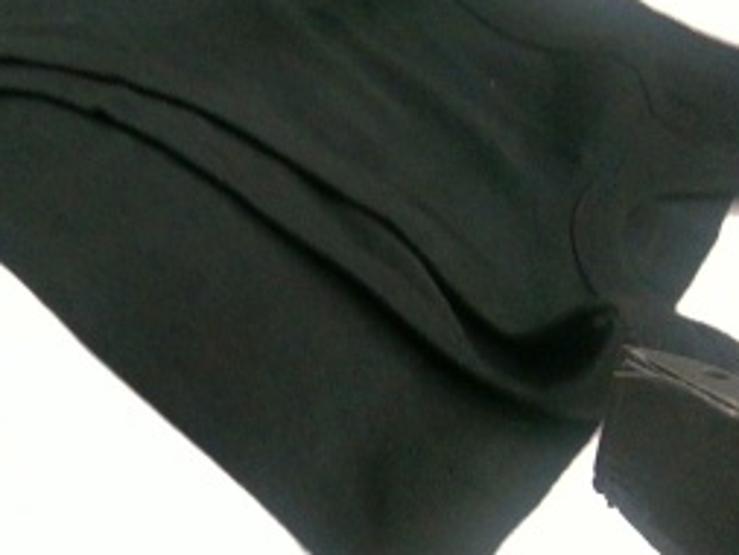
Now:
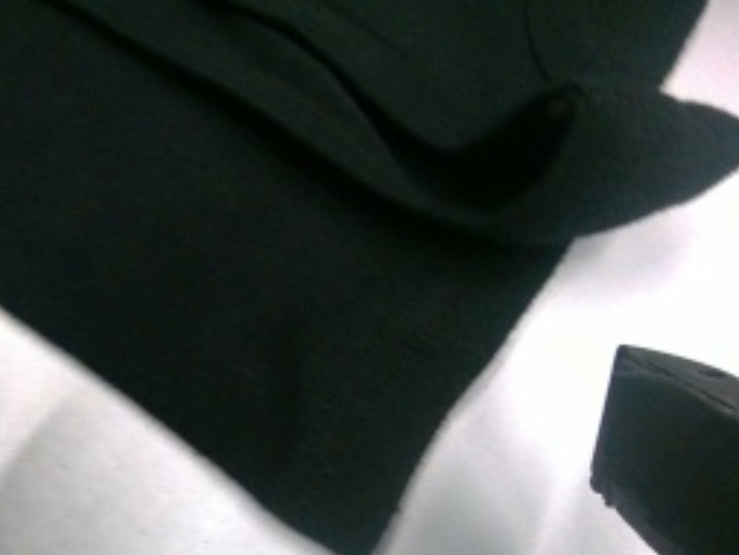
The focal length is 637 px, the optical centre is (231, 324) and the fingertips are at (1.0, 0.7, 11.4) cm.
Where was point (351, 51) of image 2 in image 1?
[437, 245]
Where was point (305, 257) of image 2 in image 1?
[393, 403]
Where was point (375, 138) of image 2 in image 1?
[452, 318]
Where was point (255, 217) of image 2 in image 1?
[355, 366]
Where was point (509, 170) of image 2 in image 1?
[560, 358]
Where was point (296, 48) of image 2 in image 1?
[393, 238]
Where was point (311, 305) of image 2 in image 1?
[396, 442]
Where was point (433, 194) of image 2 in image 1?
[498, 368]
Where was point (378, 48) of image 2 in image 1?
[457, 244]
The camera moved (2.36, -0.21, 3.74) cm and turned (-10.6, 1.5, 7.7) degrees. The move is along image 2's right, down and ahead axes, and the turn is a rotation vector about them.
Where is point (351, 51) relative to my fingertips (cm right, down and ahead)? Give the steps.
Match in image 1: (437, 245)
Lens distortion: small
Without the rotation = (437, 245) rotated by (10.6, -1.5, -7.7) degrees = (407, 95)
Shift in x = 407 - 351 = 56 px
Pixels from centre = 407 - 231 = 176 px
Depth = (focal length * move right - pixels from centre * move ahead) / shift = (637 * 2.36 - 176 * 3.74) / 56 = (1503.32 - 658.24) / 56 = 845.08 / 56 = 15.1 cm
Right of the camera = (x - centre x) * depth / focal length = (351 - 231) * 15.1 / 637 = 2.8 cm
Down from the camera = (y - centre y) * depth / focal length = (51 - 324) * 15.1 / 637 = -6.5 cm
Offset = (right, down, depth) - fingertips = (2.8, -6.5, 15.1) - (1.0, 0.7, 11.4) = (1.8, -7.2, 3.7) cm
Between the fingers? no
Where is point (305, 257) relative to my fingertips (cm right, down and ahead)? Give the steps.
Match in image 1: (393, 403)
Lens distortion: small
Without the rotation = (393, 403) rotated by (10.6, -1.5, -7.7) degrees = (376, 264)
Shift in x = 376 - 305 = 71 px
Pixels from centre = 376 - 231 = 145 px
Depth = (focal length * move right - pixels from centre * move ahead) / shift = (637 * 2.36 - 145 * 3.74) / 71 = (1503.32 - 542.3) / 71 = 961.02 / 71 = 13.5 cm
Right of the camera = (x - centre x) * depth / focal length = (305 - 231) * 13.5 / 637 = 1.6 cm
Down from the camera = (y - centre y) * depth / focal length = (257 - 324) * 13.5 / 637 = -1.4 cm
Offset = (right, down, depth) - fingertips = (1.6, -1.4, 13.5) - (1.0, 0.7, 11.4) = (0.6, -2.1, 2.1) cm
Between the fingers? no
